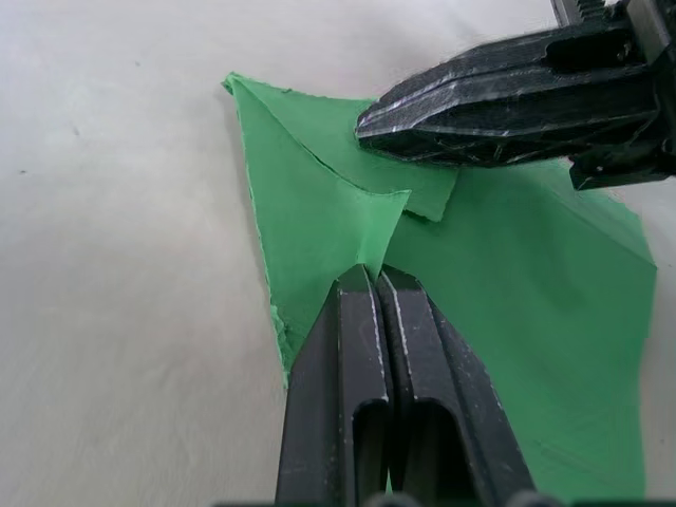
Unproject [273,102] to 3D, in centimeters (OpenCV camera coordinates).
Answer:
(-1.9, -4.3, 11.9)

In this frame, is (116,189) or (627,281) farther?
(627,281)

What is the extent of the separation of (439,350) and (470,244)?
0.067 m

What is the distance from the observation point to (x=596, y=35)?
4.03 inches

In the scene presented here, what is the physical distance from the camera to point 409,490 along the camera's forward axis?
6.0 centimetres

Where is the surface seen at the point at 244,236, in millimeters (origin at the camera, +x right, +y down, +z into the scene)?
(-24, -4, 107)

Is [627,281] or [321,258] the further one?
[627,281]

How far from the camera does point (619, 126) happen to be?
10.2 centimetres

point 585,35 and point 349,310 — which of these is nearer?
point 349,310

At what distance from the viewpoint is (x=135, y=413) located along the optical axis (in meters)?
0.083

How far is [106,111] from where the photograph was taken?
0.373 feet

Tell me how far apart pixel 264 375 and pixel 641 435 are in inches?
4.58

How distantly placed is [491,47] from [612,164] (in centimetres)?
5.0

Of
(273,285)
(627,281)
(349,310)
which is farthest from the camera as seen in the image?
(627,281)

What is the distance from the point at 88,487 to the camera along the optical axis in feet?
0.248

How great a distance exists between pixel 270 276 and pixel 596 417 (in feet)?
0.334

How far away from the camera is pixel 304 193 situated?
10.9 centimetres

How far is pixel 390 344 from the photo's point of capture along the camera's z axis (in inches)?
2.63

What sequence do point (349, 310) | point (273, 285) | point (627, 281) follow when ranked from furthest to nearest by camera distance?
point (627, 281) > point (273, 285) > point (349, 310)

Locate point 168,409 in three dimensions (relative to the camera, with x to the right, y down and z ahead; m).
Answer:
(-0.035, 0.032, 0.085)

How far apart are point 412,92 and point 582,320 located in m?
0.091

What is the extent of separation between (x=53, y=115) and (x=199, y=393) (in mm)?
82

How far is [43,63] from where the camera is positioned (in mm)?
114
